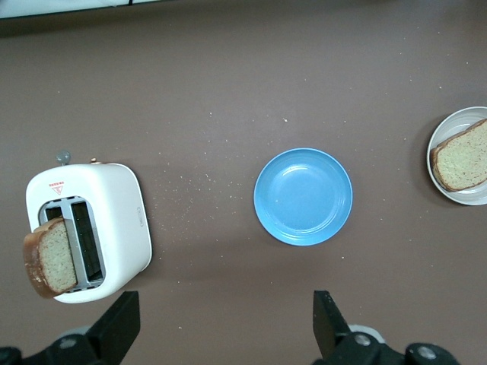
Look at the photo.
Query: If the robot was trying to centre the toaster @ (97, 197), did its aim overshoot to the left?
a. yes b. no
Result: b. no
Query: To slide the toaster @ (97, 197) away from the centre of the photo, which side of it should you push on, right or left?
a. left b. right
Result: b. right
